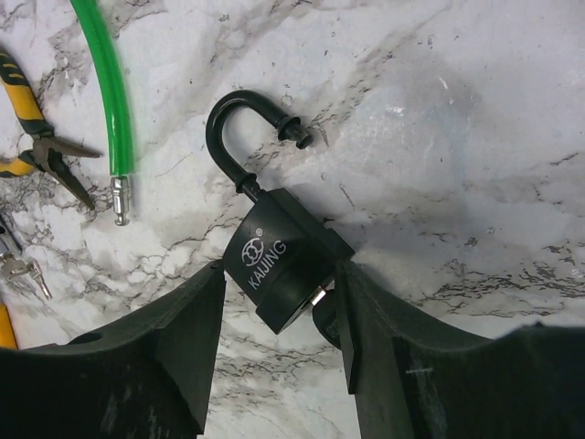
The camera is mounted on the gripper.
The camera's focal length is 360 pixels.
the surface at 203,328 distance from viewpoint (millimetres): 111
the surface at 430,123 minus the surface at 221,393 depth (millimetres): -109
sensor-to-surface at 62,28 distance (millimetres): 236
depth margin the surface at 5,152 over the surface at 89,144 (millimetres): 64
